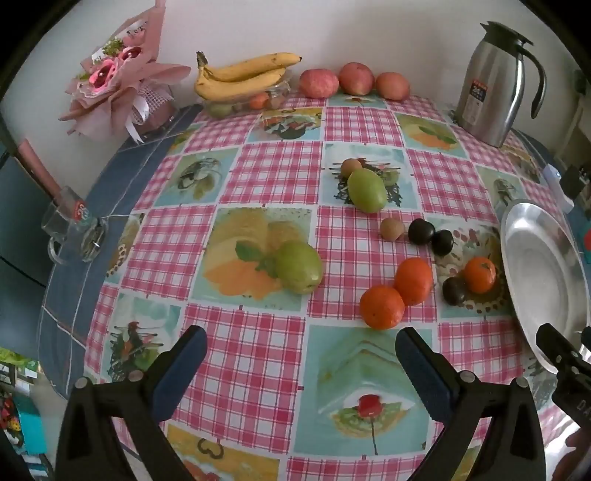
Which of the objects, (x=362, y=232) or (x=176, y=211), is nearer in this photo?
(x=362, y=232)

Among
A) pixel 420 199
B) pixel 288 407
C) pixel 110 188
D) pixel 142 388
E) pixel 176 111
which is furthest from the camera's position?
pixel 176 111

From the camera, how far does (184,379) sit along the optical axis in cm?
7.5

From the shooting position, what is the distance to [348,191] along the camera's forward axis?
23.2 centimetres

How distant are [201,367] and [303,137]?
1.075ft

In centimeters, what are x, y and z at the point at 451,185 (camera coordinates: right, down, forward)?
(20.4, -10.0, 24.3)

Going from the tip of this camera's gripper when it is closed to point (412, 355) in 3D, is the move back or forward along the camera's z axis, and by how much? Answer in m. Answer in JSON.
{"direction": "back", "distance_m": 0.047}

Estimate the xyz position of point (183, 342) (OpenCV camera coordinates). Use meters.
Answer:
(-0.049, 0.034, 0.082)

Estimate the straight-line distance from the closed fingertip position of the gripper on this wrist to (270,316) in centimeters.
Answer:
7.2

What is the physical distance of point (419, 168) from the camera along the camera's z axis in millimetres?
261

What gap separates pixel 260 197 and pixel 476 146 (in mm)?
391

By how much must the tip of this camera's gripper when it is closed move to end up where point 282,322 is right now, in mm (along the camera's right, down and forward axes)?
(-14, 19, 63)

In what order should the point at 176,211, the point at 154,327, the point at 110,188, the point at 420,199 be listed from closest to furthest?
the point at 154,327 → the point at 420,199 → the point at 176,211 → the point at 110,188

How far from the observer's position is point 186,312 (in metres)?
0.205

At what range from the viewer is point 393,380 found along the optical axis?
157 millimetres

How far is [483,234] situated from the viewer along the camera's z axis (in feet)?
0.684

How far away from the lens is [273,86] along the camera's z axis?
322mm

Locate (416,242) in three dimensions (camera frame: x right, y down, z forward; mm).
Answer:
(116, -17, 203)

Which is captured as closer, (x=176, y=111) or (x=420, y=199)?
(x=420, y=199)

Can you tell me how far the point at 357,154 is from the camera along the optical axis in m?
0.281

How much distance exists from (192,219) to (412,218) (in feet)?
0.856

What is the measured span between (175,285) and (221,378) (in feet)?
0.370

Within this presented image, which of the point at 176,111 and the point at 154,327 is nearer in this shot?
the point at 154,327

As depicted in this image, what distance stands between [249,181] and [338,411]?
0.895 feet

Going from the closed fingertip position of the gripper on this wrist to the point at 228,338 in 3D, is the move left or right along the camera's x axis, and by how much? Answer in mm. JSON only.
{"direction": "left", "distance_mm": 64}

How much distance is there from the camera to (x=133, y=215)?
282 mm

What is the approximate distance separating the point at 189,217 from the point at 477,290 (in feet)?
1.102
